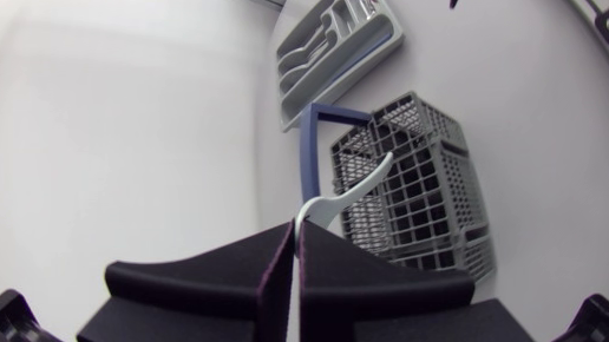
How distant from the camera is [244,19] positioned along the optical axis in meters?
1.086

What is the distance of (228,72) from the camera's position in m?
0.941

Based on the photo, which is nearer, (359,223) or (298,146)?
(359,223)

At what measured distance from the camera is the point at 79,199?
20.70 inches

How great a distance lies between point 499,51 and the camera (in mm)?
262

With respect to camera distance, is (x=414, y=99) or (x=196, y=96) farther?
(x=196, y=96)

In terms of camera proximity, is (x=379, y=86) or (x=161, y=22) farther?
(x=161, y=22)

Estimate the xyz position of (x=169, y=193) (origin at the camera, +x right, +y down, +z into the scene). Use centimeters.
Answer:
(-38.2, 6.9, 69.0)

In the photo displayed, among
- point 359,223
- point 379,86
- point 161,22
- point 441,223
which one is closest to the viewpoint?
point 441,223

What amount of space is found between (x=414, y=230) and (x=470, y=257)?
0.065m

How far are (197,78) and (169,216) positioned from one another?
49.1cm

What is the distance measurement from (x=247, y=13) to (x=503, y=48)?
1174 millimetres

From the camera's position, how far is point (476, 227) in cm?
23.9

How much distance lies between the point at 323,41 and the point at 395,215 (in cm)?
50.2

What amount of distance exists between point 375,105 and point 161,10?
0.976 metres

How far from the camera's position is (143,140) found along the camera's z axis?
686 mm

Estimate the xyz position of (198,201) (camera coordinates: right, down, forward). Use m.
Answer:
(-0.307, 0.090, 0.735)

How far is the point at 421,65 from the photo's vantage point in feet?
1.237

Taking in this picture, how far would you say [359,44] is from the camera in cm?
48.2

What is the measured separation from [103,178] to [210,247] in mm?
365

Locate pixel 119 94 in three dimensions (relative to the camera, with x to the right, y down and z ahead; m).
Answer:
(-0.582, -0.231, 0.671)

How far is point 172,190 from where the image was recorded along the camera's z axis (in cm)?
69.9

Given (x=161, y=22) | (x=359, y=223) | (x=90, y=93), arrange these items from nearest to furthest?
(x=359, y=223), (x=90, y=93), (x=161, y=22)
